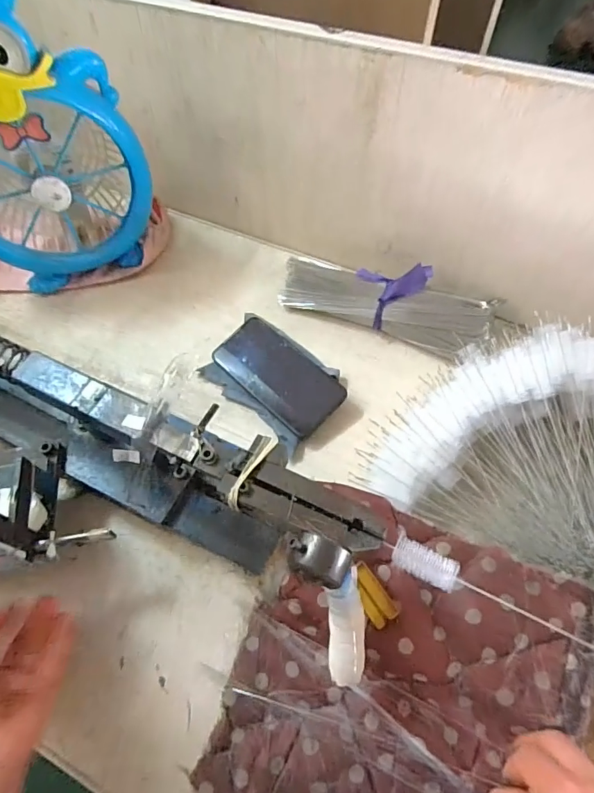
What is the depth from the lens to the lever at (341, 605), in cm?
32.5
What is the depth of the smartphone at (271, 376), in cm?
53.8
